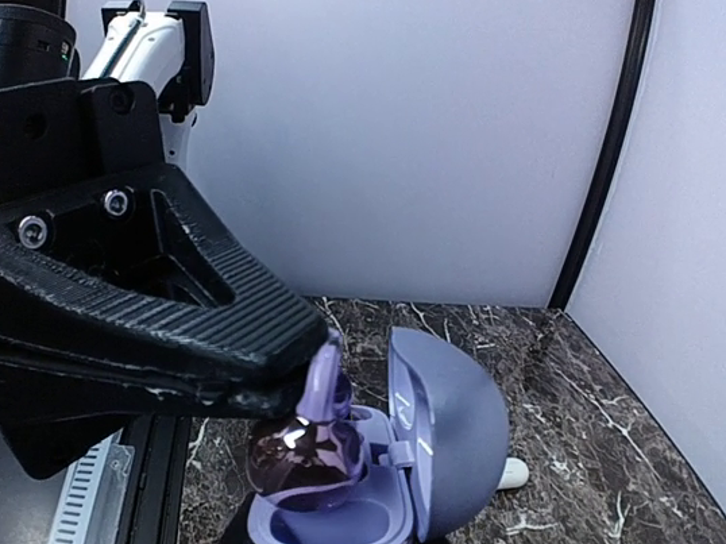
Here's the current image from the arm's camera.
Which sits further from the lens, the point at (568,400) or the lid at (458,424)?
The point at (568,400).
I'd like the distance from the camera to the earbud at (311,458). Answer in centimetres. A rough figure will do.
~6 cm.
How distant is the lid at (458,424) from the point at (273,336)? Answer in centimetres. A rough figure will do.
~3 cm.
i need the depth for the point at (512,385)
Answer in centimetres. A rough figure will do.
~67 cm.
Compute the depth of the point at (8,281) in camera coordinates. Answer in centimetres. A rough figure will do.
~7 cm.
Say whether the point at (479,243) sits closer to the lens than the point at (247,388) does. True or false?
False.
